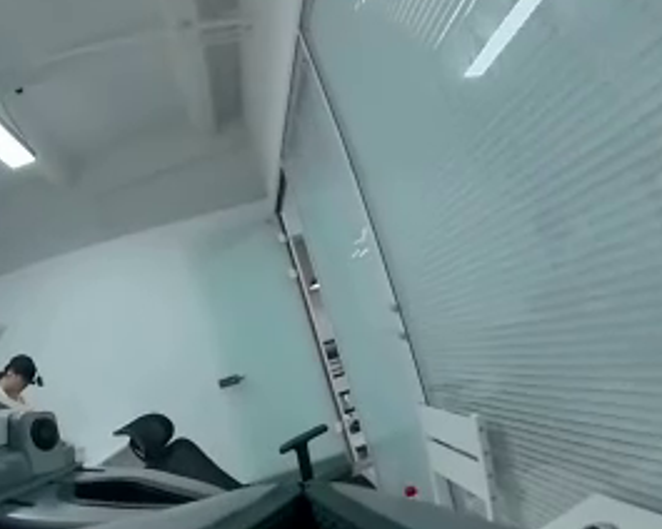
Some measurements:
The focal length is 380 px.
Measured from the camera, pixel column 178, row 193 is 3.40 m away.
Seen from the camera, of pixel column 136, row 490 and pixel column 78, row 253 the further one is pixel column 78, row 253.
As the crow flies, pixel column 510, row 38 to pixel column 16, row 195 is 4.34 m.
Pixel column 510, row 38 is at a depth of 0.53 m.
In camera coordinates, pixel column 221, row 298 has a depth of 3.20 m.
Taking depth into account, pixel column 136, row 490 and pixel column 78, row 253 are 3.68 m apart.
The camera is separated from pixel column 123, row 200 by 3.30 m.
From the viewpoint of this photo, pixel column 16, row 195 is 3.12 m away.
